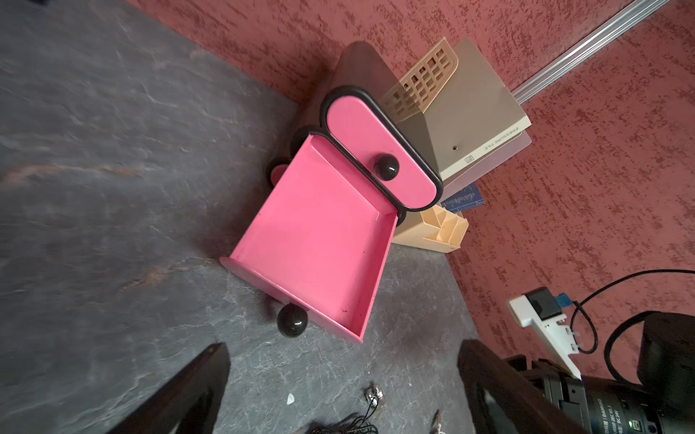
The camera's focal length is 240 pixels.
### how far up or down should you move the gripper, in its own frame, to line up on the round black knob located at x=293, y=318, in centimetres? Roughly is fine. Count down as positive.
10

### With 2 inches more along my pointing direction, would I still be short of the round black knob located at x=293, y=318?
Yep

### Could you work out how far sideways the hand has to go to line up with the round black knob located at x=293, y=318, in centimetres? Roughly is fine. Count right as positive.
-5

